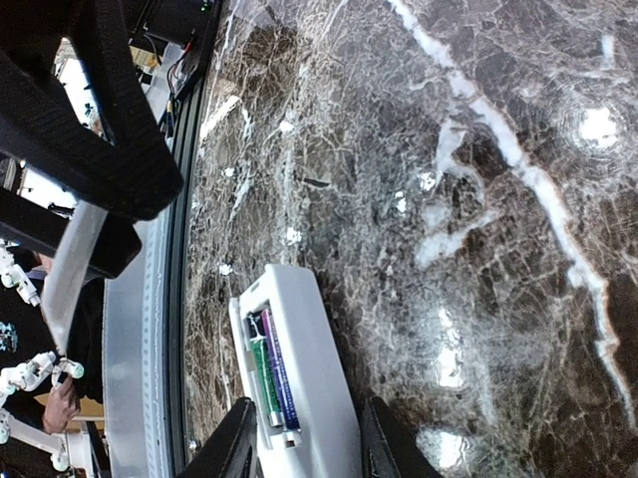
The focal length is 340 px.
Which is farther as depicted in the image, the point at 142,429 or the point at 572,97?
the point at 142,429

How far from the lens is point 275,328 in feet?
0.351

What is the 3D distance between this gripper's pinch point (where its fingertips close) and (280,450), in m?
0.019

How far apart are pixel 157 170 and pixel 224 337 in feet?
0.436

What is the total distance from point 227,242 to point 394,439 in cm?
14.6

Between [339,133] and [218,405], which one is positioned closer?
[339,133]

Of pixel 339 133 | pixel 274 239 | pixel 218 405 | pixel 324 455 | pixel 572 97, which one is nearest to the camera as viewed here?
pixel 572 97

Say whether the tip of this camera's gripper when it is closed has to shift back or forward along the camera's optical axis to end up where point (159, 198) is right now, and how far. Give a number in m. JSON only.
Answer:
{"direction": "back", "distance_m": 0.030}

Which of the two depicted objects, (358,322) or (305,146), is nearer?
(358,322)

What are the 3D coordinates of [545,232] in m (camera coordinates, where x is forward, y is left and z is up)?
(0.067, -0.055, 0.002)

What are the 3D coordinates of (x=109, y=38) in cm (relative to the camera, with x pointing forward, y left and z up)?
(6.2, 4.8, 4.8)

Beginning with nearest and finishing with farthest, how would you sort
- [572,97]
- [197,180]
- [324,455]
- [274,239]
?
[572,97]
[324,455]
[274,239]
[197,180]

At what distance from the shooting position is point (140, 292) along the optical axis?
0.343 meters

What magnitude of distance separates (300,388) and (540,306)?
6.8 centimetres

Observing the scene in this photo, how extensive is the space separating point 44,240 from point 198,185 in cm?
18.5

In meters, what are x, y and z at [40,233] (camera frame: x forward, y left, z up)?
(0.066, 0.066, 0.002)

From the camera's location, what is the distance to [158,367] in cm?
26.1

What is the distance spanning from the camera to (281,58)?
181 mm

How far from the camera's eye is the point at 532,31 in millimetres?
70

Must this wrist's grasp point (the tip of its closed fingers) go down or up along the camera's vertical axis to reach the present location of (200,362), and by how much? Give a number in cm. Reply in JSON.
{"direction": "down", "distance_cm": 2.6}

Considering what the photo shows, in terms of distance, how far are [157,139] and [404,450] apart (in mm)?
87

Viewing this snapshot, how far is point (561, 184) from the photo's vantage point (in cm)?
6.4

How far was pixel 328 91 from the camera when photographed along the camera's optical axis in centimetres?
14.0

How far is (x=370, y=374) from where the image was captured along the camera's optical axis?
0.329 ft

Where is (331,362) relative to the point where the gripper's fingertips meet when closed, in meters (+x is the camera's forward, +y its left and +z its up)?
(0.010, -0.007, 0.013)

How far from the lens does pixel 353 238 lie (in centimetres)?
11.6
